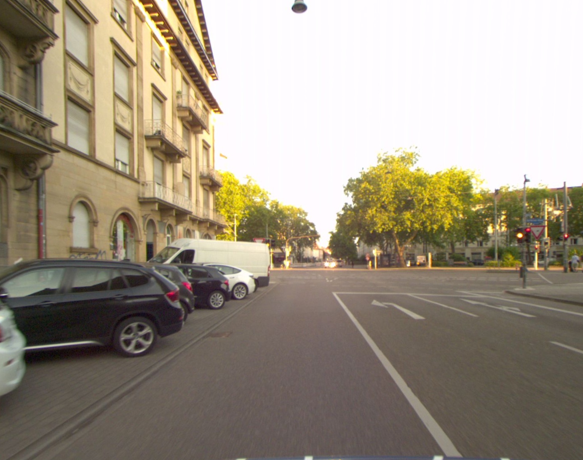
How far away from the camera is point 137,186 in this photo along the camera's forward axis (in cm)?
2038

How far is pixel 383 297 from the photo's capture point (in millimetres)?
15690

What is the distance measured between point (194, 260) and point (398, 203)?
56576mm

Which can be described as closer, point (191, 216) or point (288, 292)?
point (288, 292)

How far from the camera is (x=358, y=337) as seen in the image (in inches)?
313

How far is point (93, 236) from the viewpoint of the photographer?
53.1 feet

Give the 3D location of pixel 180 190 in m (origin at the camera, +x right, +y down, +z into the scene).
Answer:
(-7.34, -2.58, 26.43)

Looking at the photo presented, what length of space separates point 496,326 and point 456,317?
1542 millimetres

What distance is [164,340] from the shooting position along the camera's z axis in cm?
638

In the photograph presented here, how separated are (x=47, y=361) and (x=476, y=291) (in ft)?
61.0

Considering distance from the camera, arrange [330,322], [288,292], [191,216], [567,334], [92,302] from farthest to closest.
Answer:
1. [191,216]
2. [288,292]
3. [330,322]
4. [567,334]
5. [92,302]

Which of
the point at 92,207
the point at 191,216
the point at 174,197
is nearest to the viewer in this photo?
the point at 92,207

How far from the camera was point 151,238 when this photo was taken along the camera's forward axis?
2257 centimetres

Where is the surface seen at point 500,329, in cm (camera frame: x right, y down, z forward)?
(463, 220, 807)

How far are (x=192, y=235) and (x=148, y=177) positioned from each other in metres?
7.75

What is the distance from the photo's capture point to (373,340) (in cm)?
761

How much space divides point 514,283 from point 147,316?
23563 mm

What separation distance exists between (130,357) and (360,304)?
902 cm

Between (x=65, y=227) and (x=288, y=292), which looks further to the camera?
(x=288, y=292)

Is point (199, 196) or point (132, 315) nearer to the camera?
point (132, 315)

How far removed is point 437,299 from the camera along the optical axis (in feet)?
47.8

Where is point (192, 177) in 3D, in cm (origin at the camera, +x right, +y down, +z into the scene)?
(-731, -384, 2972)

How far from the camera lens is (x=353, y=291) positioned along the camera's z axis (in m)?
19.0
